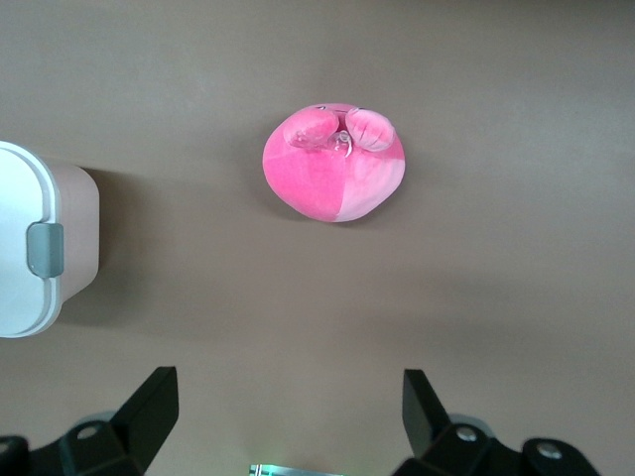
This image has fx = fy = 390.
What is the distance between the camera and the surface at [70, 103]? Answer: 22.3 inches
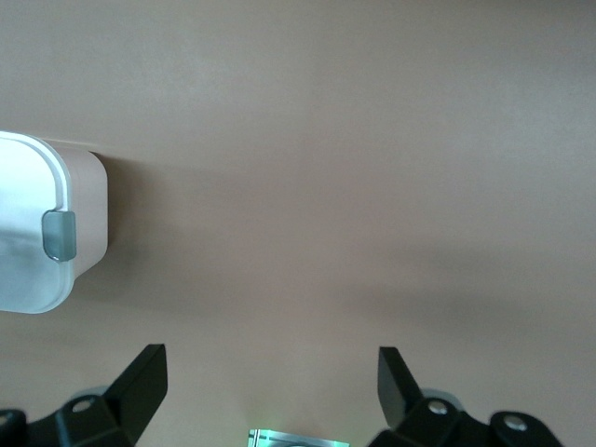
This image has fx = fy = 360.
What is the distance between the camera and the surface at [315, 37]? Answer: 20.9 inches
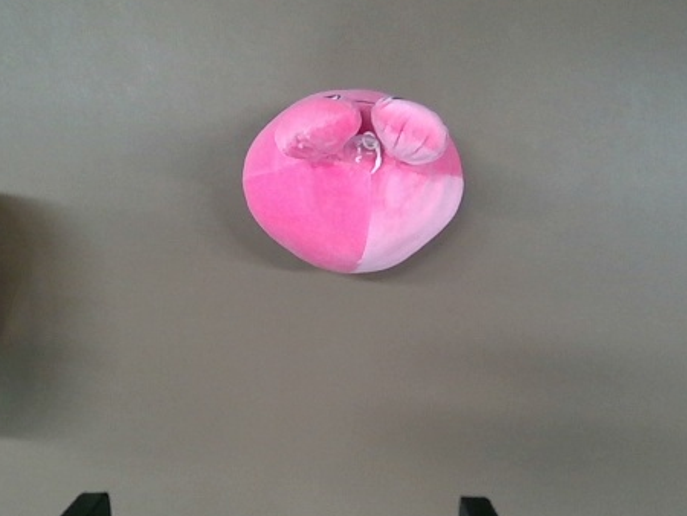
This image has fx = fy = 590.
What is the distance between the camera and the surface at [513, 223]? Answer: 23.2 inches
